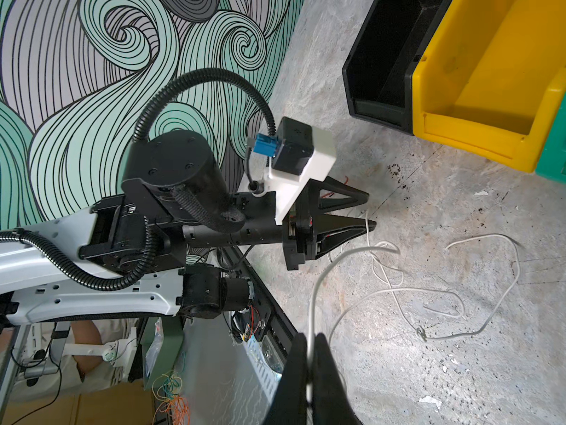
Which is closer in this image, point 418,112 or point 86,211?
point 418,112

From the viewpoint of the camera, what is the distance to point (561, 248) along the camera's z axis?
172 millimetres

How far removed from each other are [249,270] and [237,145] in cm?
36.8

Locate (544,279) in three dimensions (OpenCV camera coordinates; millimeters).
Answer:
(219, 53, 177)

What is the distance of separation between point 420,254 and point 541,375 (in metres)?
0.130

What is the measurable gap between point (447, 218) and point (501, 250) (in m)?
0.056

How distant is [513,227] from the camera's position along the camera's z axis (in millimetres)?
199

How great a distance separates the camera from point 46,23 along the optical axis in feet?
1.630

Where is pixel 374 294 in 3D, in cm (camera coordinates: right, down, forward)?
(12.1, 9.9, 30.1)

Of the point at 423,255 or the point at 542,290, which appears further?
the point at 423,255

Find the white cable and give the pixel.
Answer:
[312,309]

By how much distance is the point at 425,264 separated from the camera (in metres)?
0.257

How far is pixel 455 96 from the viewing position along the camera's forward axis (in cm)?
25.4

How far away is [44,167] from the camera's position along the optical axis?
0.567 m

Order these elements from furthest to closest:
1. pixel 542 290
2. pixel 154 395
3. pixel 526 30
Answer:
pixel 154 395 > pixel 526 30 > pixel 542 290

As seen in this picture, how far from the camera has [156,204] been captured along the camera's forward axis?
0.218 m

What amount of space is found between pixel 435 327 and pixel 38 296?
0.487 m

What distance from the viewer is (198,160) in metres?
0.196
